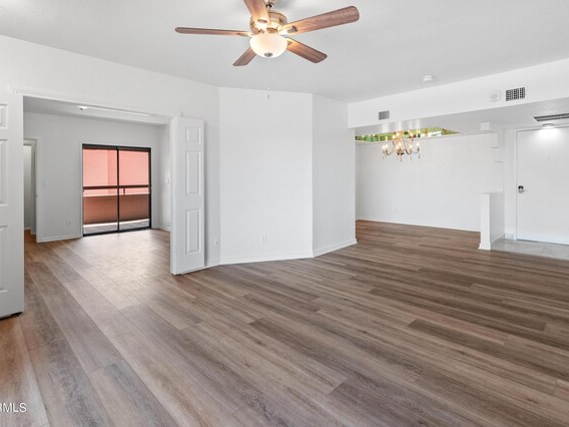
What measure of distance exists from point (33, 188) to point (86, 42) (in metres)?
5.89

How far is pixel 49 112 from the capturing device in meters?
6.57

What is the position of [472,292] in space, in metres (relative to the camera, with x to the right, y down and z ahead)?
(2.24, 0.94, 3.82)

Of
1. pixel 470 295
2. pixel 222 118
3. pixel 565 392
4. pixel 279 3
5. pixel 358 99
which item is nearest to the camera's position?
pixel 565 392

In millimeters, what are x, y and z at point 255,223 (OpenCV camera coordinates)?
(-477, 155, 5160)

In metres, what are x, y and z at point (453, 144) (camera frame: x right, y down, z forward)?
(4.49, -1.83, 8.50)

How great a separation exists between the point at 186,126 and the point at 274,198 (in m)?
1.78

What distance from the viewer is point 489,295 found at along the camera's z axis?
147 inches

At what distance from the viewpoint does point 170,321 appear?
2955 millimetres

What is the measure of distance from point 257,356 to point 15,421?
1.46 meters

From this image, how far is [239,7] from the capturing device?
268 centimetres

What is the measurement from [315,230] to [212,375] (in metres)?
3.59

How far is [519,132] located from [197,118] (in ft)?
22.1

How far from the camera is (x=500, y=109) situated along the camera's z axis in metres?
4.63

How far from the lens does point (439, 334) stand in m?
2.77

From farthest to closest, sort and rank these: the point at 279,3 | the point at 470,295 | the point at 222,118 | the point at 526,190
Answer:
the point at 526,190
the point at 222,118
the point at 470,295
the point at 279,3

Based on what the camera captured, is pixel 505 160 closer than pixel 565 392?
No

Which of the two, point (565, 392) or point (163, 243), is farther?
point (163, 243)

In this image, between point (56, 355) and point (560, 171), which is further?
point (560, 171)

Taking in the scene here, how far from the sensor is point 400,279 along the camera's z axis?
4.29 meters

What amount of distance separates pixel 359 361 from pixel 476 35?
3386 millimetres

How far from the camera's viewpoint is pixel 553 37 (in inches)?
133

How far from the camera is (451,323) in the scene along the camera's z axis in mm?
2988
